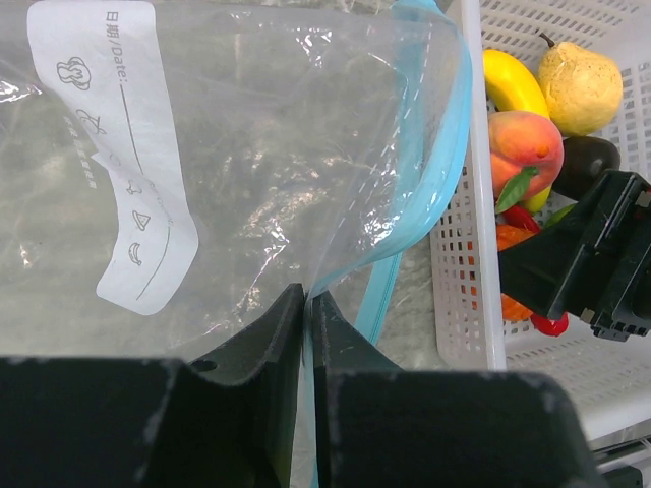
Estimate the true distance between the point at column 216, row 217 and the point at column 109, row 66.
I get 11.3 centimeters.
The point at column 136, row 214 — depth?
26.2 centimeters from the camera.
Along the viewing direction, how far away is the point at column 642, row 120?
It's 37.3 centimeters away.
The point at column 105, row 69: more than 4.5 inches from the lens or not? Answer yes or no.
Yes.
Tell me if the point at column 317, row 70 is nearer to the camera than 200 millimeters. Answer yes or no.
No.
